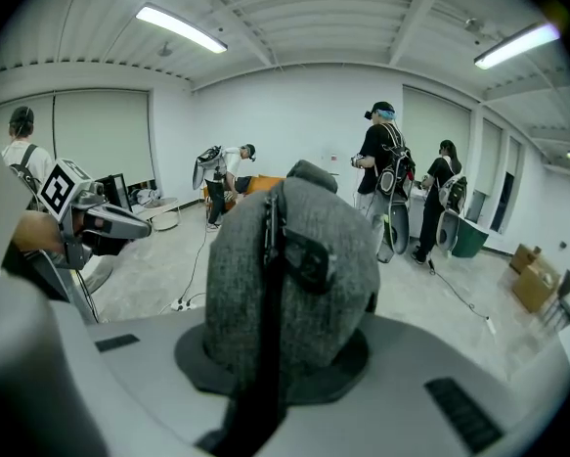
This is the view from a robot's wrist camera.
**Question:** Give me the range from the camera to the point at 275,133.
**Answer:** roughly 2.02 meters

**Question:** Could you check which is nearer to the camera, the point at 174,292 or the point at 151,167?
**Answer:** the point at 174,292

**Question:** Give the depth of the point at 163,176 relative to the camera.
**Answer:** roughly 2.07 meters

